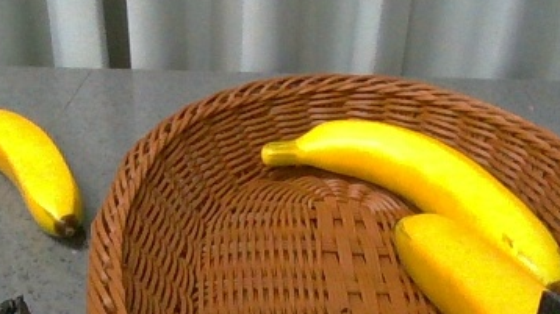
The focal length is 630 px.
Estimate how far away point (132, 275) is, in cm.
27.6
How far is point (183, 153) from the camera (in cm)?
37.1
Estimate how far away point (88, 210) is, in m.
0.41
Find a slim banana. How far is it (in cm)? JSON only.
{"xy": [393, 157], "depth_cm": 38.1}
